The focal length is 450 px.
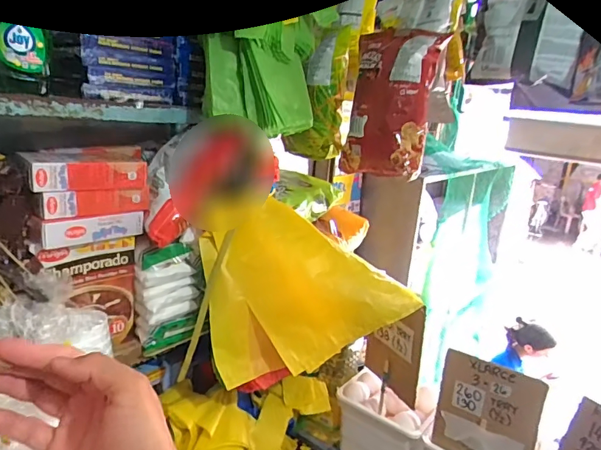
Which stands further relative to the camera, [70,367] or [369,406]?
[369,406]

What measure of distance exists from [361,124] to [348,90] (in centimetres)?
15.1

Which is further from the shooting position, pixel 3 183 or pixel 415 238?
pixel 415 238

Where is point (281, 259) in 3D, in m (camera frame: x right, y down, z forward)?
(-0.030, 0.057, 0.737)

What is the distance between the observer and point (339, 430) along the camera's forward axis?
3.086ft

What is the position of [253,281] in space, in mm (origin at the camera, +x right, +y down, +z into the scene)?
(-78, 93, 738)

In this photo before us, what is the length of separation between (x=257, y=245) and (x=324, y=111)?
0.306 metres

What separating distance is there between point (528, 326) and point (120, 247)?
7.000ft

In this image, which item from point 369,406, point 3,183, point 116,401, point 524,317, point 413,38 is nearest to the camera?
point 116,401

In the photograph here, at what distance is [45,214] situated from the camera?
1.976 ft

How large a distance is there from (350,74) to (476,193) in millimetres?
1456

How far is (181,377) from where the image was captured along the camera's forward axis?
0.776m

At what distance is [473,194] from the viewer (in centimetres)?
210.3

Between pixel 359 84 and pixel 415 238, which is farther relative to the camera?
pixel 415 238

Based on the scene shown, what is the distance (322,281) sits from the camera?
0.723 m

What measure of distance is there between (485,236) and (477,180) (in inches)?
20.29

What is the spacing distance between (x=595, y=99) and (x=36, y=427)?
2.325 ft

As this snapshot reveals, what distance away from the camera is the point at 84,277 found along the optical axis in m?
0.681

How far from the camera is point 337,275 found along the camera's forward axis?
0.723m

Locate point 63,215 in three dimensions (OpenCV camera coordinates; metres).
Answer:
(-0.327, -0.013, 0.618)

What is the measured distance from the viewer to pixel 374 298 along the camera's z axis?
714mm

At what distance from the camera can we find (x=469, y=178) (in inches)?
78.86

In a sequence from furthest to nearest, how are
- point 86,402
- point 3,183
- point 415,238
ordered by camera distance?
point 415,238 > point 3,183 > point 86,402
